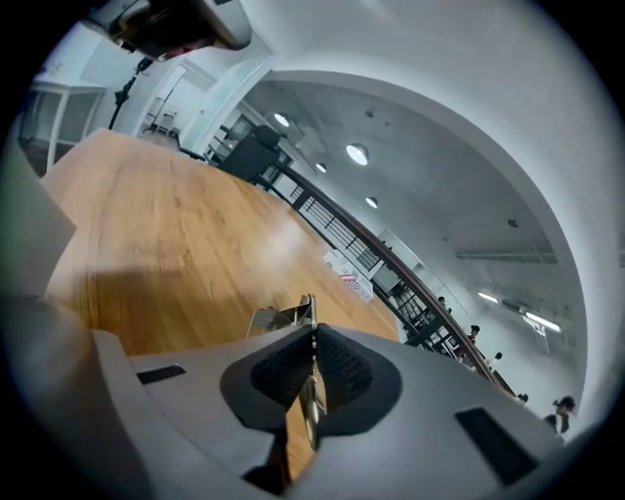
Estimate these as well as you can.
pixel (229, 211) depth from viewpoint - 37.3 centimetres.
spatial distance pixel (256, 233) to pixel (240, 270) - 16.6 centimetres.
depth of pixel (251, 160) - 109.0 centimetres.
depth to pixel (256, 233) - 39.1 centimetres.
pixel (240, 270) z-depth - 25.0 centimetres.
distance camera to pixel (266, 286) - 26.6 centimetres.
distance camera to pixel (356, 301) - 51.8 centimetres.
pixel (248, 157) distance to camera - 110.4 centimetres.
